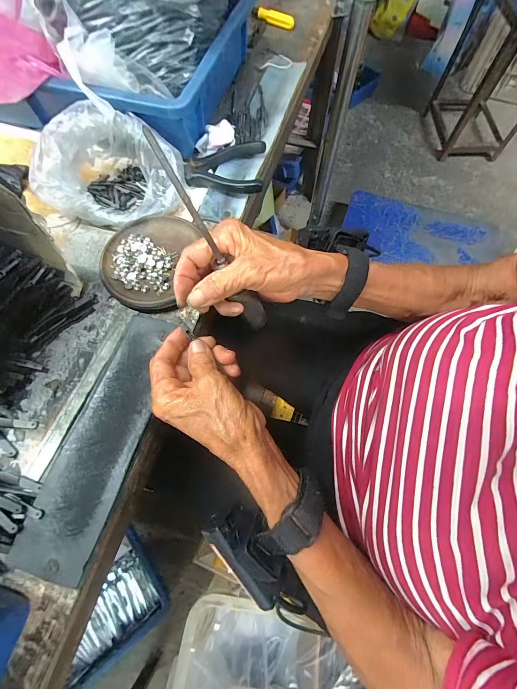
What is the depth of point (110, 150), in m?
0.304
